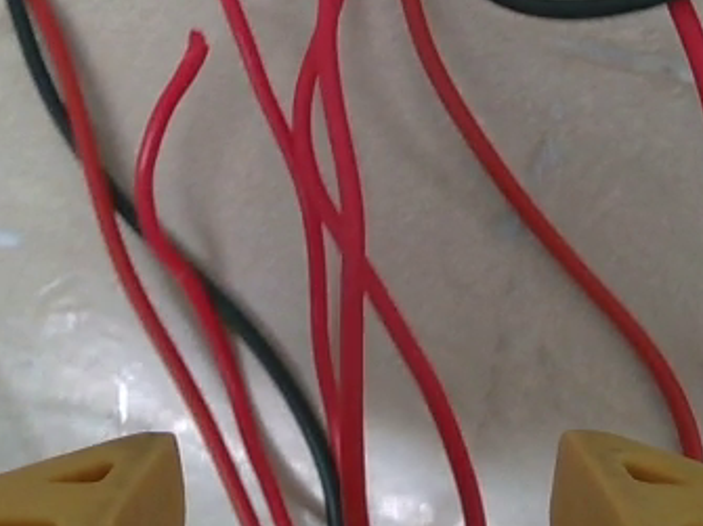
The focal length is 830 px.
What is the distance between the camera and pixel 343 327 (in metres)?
0.143

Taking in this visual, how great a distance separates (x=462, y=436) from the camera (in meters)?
0.143

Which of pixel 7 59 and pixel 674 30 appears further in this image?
pixel 7 59

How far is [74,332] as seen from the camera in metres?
0.156

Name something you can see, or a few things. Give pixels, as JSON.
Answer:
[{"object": "black cable", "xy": [599, 5]}]

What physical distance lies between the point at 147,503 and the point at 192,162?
0.075m

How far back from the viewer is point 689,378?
0.135m

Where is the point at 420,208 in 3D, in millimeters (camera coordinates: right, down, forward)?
(12, -9, 140)

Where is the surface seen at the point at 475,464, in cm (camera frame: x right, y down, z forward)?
(2.1, 3.4, 14.3)

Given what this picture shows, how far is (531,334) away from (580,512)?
0.178ft

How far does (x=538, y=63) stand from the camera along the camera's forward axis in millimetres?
133

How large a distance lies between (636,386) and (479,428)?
27mm

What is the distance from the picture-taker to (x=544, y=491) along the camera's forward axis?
0.142 m

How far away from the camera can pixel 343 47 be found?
13.9 cm

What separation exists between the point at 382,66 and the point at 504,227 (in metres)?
0.034

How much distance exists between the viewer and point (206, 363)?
0.151m
